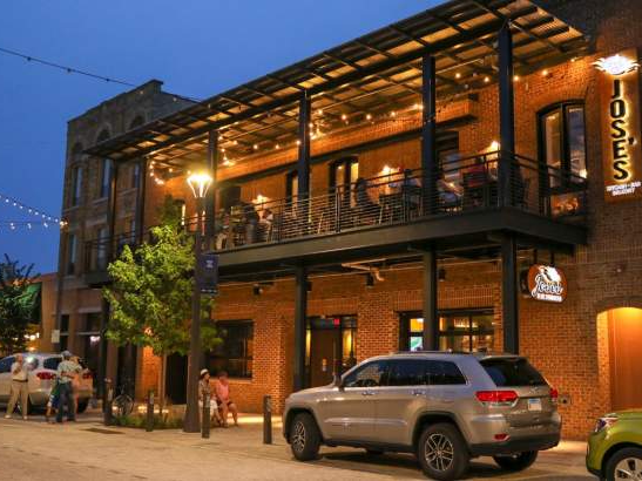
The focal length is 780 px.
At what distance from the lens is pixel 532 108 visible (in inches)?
709

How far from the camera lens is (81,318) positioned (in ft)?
109

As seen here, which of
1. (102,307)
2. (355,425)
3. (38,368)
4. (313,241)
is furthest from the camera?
(102,307)

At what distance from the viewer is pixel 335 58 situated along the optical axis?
712 inches

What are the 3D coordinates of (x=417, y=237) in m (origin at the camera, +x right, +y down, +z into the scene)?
(1.91, -0.06, 15.48)

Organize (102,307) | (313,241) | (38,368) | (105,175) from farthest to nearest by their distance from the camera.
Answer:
(105,175)
(102,307)
(38,368)
(313,241)

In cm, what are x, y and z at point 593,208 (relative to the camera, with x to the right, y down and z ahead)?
(574, -68, 1651)

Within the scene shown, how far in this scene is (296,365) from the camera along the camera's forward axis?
18.3 m

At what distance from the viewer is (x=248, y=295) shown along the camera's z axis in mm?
25179

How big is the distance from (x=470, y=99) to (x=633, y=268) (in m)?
5.92

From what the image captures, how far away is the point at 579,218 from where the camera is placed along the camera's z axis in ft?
54.5

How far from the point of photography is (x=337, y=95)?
2033 centimetres

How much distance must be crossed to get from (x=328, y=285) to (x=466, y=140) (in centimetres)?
602

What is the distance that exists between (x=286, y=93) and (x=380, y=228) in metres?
5.92

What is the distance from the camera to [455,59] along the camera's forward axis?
57.9 feet

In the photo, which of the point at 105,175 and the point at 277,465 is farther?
the point at 105,175

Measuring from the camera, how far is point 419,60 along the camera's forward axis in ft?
58.5

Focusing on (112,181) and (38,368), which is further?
(112,181)

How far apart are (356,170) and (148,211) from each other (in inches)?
428

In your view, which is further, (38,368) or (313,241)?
(38,368)

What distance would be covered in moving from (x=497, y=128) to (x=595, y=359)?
5936 millimetres

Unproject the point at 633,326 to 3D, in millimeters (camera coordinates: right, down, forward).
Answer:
(6654, 1839, 16681)

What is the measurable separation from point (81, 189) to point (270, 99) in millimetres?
16945
